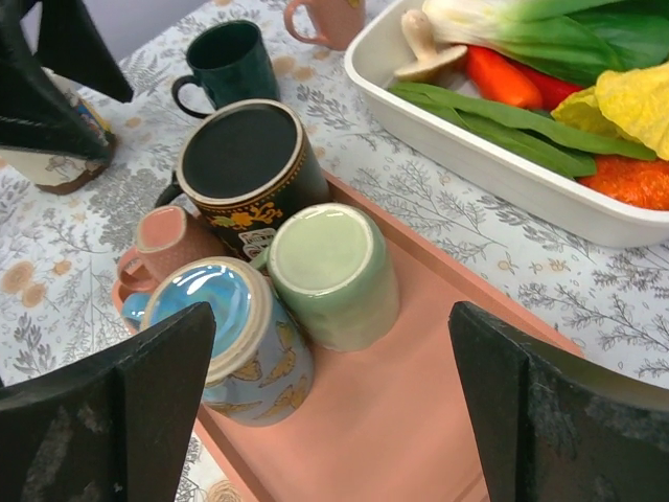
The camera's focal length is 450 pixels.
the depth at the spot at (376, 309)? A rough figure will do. Approximately 317 millimetres.
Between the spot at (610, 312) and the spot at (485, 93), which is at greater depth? The spot at (485, 93).
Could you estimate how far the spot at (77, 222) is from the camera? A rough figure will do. Approximately 522 millimetres.
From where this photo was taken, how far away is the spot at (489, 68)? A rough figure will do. Approximately 456 millimetres.
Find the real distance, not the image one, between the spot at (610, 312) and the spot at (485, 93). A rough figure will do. Approximately 244 millimetres.
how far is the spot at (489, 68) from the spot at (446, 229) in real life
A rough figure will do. Approximately 178 millimetres.
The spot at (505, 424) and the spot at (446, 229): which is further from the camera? The spot at (446, 229).
